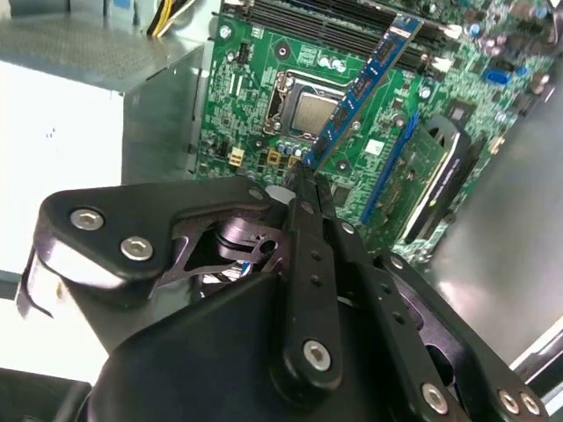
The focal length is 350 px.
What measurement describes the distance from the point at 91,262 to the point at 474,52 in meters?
0.284

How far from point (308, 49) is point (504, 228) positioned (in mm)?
206

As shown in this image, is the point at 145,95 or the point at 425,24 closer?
the point at 145,95

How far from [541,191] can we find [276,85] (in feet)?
0.681

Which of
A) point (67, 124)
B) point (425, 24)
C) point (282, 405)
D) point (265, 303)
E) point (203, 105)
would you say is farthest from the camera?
point (203, 105)

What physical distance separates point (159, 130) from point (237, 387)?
17.2 cm

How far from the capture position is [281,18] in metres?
0.242

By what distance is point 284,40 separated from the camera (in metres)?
0.252

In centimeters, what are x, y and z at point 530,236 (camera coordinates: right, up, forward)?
(18.0, -2.1, 24.8)

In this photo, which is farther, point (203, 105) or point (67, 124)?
point (203, 105)

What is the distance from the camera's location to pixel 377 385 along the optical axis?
74 mm

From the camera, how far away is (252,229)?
11.3 cm

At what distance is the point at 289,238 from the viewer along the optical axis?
0.101 m

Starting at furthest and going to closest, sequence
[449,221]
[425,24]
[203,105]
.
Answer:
[449,221]
[203,105]
[425,24]

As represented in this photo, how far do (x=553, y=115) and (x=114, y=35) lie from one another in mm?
303

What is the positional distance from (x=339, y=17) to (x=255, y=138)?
0.110 m

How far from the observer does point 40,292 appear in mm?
79

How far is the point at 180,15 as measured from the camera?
254 millimetres

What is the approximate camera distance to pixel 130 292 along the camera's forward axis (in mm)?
71

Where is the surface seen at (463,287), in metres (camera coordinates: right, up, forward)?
(0.160, -0.070, 0.303)

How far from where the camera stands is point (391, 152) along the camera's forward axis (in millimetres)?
293

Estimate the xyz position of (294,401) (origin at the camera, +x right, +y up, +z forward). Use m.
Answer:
(0.002, -0.035, 0.062)

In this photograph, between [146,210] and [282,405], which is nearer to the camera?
[282,405]
